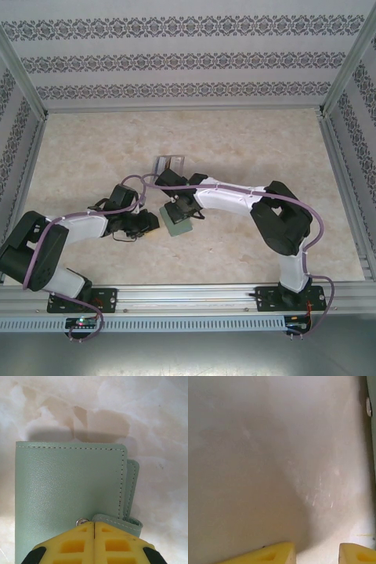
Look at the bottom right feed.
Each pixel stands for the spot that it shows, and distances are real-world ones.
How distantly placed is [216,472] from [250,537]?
0.078 feet

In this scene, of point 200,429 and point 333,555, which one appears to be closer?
point 200,429

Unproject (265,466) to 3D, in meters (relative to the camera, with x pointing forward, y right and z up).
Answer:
(0.077, -0.004, 0.001)

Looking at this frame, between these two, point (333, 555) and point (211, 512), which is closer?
point (211, 512)

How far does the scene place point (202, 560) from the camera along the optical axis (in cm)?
7.7

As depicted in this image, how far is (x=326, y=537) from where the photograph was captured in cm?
10.3

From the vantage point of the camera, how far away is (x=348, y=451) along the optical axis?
9.3 centimetres

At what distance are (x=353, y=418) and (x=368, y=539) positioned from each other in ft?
0.19

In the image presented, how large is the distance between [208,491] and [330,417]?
39 mm

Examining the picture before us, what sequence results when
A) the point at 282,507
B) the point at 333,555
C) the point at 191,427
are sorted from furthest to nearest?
the point at 333,555 > the point at 282,507 > the point at 191,427

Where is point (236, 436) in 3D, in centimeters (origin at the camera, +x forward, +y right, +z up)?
(6.9, -1.0, 0.8)

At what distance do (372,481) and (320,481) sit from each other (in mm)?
27

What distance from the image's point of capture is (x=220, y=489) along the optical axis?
72 mm

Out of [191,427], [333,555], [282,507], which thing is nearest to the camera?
[191,427]

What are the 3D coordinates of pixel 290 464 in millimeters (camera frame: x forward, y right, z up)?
(81, 3, 2)

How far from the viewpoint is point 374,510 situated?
11.5 centimetres

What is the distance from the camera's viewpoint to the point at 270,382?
0.07 meters

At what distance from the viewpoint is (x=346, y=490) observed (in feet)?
0.33

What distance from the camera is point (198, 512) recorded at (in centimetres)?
7.1

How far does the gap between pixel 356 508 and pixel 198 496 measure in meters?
0.06

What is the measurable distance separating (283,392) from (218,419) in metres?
0.02

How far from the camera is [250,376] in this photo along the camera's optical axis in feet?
0.21
